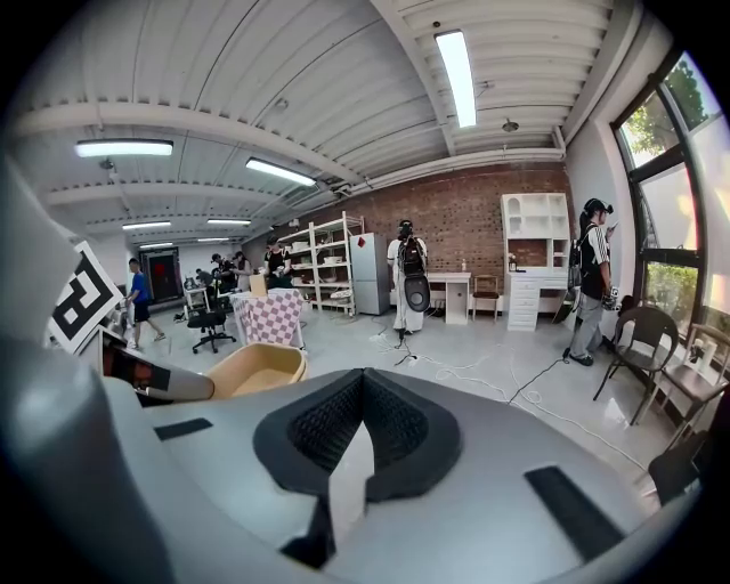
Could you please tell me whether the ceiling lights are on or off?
The ceiling lights are on.
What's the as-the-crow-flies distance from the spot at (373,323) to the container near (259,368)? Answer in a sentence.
The spot at (373,323) and the container near (259,368) sit about 8.5 ft from each other.
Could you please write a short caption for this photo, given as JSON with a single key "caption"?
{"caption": "Fisheye view of a bright workshop-like room with several people and a gripper in the foreground"}
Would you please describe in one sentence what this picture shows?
A wide fisheye view past a grey and black gripper shows a room with a brick wall, white shelves, furniture, cables on the floor and several people standing or walking about.
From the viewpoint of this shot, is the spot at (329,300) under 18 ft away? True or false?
True
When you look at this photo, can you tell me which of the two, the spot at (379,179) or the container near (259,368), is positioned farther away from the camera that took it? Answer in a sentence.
Checking the spot at (379,179) against the container near (259,368), the farther from the camera turns out to be the spot at (379,179).
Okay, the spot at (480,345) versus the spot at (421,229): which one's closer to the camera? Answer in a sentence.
Of the spot at (421,229) and the spot at (480,345), the one nearer the lens is the spot at (480,345).
